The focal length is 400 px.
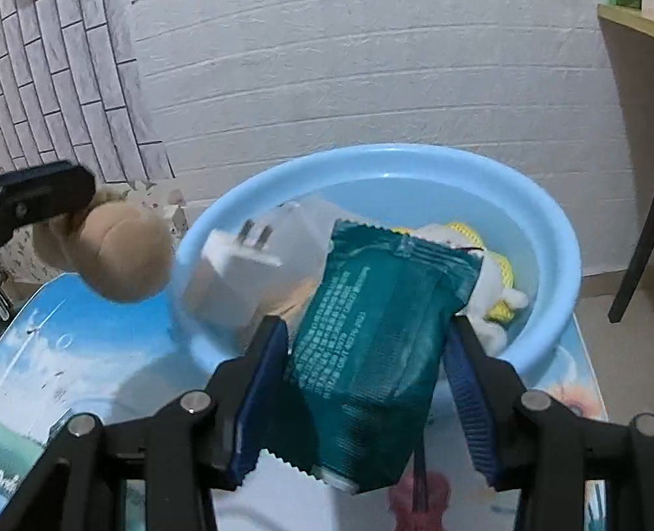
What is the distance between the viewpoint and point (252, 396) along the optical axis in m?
0.084

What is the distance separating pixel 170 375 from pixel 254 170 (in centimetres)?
57.7

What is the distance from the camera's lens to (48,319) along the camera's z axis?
1.201 feet

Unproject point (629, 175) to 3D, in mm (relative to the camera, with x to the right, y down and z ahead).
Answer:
(647, -177, 664)

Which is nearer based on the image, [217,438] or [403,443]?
[217,438]

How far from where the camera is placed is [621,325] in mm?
811

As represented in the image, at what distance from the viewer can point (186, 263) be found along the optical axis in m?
0.242

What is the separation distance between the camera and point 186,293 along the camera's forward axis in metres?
0.205

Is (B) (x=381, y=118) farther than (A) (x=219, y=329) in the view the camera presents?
Yes

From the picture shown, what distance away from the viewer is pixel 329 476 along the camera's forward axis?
10.0 centimetres

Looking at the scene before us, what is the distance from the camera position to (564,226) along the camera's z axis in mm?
208

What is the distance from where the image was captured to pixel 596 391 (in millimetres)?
214

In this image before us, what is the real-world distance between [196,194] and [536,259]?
0.777 m

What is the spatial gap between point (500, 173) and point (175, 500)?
0.934ft

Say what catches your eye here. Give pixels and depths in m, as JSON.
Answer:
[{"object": "white plug adapter", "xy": [240, 266], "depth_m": 0.197}, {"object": "teal snack packet", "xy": [377, 341], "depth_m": 0.103}, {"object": "blue basin", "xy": [553, 237], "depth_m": 0.212}, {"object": "yellow-and-white knitted toy", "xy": [491, 273], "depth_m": 0.231}]

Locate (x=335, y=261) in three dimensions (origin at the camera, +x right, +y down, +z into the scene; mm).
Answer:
(2, -1, 121)

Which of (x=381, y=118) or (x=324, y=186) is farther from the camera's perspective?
(x=381, y=118)

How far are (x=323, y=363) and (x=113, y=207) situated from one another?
4.23 inches
